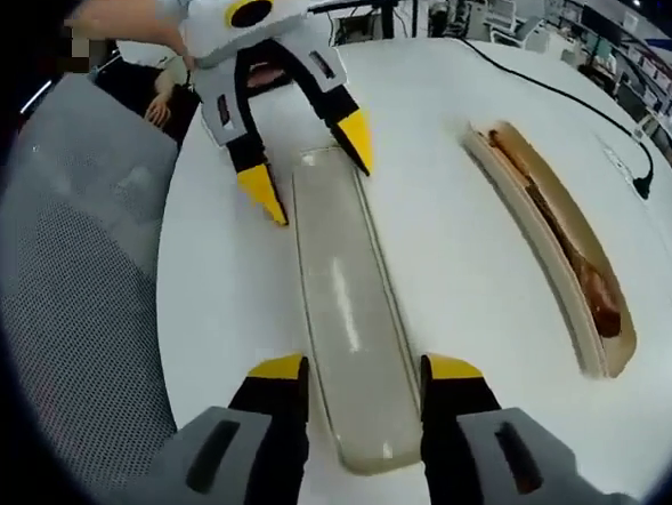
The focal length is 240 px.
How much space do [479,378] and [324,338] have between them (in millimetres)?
88

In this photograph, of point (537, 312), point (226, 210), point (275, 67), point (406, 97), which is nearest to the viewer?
point (537, 312)

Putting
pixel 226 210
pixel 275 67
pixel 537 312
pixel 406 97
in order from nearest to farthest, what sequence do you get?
pixel 537 312, pixel 275 67, pixel 226 210, pixel 406 97

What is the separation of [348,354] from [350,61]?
1.383ft

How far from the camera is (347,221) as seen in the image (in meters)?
0.167

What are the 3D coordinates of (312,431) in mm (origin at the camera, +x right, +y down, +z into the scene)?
(-17, 103, 111)

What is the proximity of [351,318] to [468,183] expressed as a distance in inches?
5.31

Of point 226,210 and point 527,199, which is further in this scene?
point 226,210

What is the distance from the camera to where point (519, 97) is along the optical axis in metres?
0.218

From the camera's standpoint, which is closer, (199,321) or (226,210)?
(199,321)

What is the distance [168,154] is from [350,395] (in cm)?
37.0

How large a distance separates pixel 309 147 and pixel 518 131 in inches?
7.74

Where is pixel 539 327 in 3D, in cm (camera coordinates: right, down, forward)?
(12.7, 4.9, 10.7)

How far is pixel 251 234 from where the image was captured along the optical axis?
0.179 m

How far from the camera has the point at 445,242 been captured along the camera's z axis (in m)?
0.146

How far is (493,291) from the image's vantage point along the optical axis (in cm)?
12.5

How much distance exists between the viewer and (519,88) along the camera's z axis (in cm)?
23.2

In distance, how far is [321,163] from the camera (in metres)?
0.198

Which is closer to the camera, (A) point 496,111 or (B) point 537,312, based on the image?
(B) point 537,312

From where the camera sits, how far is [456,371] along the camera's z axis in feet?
0.262

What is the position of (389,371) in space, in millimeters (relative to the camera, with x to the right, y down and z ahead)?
(28, 66, 120)

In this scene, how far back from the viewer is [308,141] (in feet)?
0.713

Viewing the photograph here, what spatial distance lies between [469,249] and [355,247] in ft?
0.249
